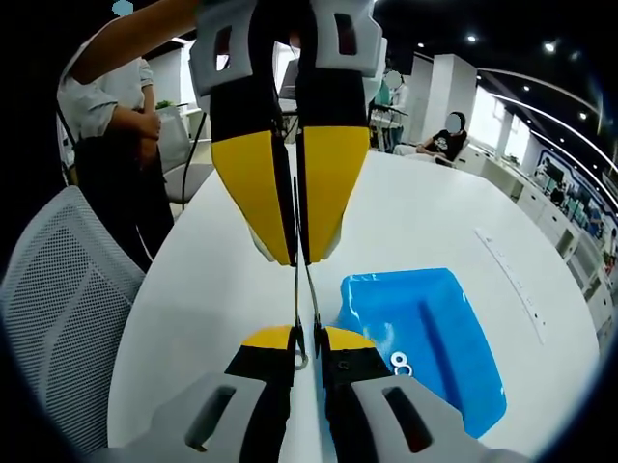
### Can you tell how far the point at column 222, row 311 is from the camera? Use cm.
18.0 cm

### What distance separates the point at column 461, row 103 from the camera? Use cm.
261.8 cm

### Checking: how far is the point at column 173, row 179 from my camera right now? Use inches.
43.3 in

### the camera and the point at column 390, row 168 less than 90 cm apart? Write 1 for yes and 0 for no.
1

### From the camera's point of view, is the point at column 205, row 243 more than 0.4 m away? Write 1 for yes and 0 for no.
0

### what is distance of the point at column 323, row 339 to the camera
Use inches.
3.6 in

